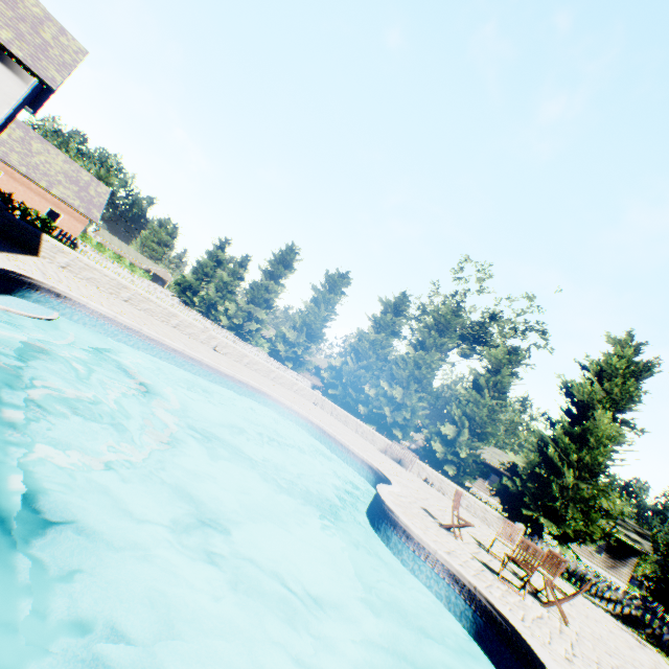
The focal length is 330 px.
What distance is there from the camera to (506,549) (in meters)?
13.1

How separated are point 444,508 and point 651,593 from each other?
12.9 metres

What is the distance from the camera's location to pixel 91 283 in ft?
45.1

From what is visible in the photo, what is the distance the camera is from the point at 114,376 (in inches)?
427

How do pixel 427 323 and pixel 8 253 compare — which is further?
pixel 427 323

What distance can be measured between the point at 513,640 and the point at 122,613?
5.81 meters

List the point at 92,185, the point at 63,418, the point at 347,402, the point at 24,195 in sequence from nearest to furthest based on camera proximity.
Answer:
the point at 63,418 < the point at 347,402 < the point at 24,195 < the point at 92,185

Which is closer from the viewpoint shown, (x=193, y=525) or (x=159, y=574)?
(x=159, y=574)

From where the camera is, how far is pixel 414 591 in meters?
6.66

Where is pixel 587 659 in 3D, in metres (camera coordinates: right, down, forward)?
(4.54, 5.82, 6.00)

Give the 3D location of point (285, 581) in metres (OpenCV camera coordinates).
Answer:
(-1.09, 5.52, 7.47)

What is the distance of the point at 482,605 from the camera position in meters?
5.85

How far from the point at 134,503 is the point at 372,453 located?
40.1 ft

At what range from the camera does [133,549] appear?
5.79m

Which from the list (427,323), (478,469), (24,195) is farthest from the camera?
(24,195)

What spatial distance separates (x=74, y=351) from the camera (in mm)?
9414

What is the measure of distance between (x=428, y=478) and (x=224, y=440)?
466 inches

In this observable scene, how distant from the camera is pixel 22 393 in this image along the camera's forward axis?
22.4 feet

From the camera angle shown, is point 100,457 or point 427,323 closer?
point 100,457

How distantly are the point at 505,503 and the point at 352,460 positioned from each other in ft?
37.6

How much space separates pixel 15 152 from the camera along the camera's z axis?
31312mm

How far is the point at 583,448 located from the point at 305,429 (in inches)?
575

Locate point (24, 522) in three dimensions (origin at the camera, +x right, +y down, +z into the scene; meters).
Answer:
(-4.69, 2.84, 5.06)
